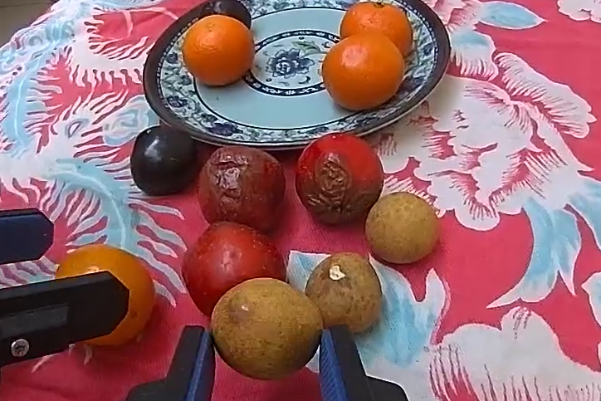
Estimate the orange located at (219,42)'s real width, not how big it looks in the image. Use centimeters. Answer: 3.4
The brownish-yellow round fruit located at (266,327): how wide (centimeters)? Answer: 2.5
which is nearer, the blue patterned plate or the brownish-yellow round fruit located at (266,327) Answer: brownish-yellow round fruit
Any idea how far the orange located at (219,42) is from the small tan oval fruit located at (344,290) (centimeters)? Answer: 13.4
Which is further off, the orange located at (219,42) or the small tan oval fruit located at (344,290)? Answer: orange
